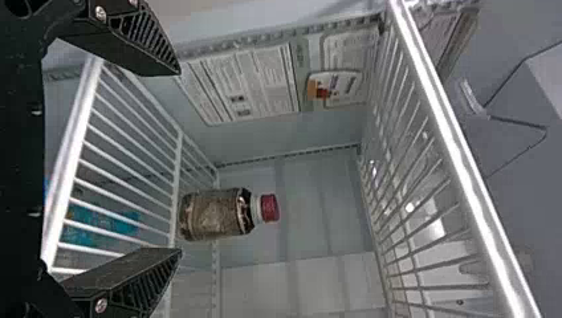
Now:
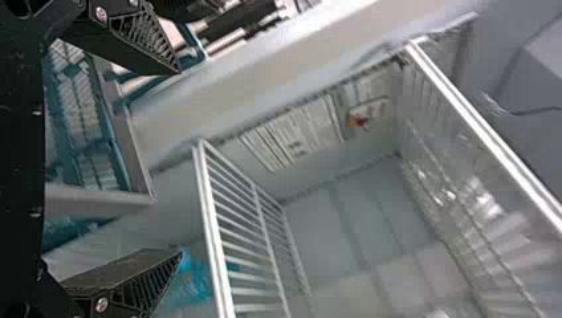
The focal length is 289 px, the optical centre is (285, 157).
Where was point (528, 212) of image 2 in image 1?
[470, 246]
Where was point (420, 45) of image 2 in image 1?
[412, 12]
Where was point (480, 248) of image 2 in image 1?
[408, 273]
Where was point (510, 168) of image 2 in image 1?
[467, 182]
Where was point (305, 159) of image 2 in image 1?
[250, 121]
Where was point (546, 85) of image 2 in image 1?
[535, 111]
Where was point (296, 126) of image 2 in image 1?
[240, 73]
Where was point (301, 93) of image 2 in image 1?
[251, 27]
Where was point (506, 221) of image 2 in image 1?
[445, 251]
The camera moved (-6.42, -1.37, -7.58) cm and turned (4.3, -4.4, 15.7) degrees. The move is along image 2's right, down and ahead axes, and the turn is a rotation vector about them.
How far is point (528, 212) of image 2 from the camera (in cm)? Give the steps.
In image 1: (470, 246)
Lens distortion: small
Corrected for the turn = (470, 246) rotated by (-4.3, 4.4, -15.7) degrees = (529, 215)
Parallax in y = 215 - 212 = 3 px, too small to triangulate
Depth: about 25.8 cm
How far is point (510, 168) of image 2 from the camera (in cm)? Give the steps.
In image 1: (467, 182)
Lens distortion: small
Corrected for the turn = (467, 182) rotated by (-4.3, 4.4, -15.7) degrees = (503, 149)
Parallax in y = 149 - 168 = -19 px
Pixels from centre = 149 - 157 = -8 px
Depth = (focal length * move down - pixels from centre * move ahead) / parallax = (289 * (-1.37) - (-8) * (-7.58)) / (-19) = (-395.93 - 60.64) / (-19) = -456.57 / (-19) = 24.0 cm
